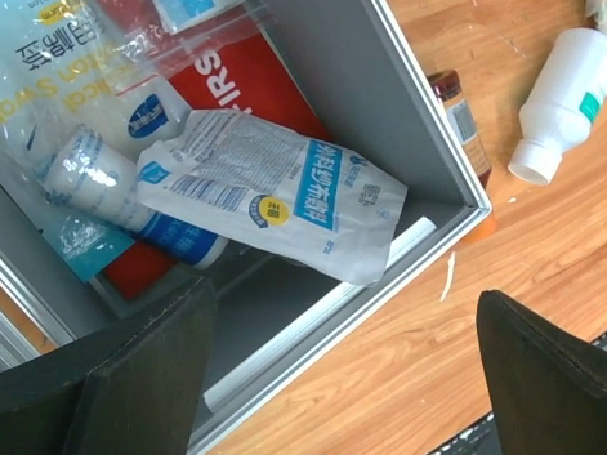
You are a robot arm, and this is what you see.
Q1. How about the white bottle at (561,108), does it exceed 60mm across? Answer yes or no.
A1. no

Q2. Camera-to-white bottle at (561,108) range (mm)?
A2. 346mm

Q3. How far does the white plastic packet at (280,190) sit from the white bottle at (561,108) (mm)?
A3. 204mm

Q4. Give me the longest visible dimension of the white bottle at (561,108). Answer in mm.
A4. 103mm

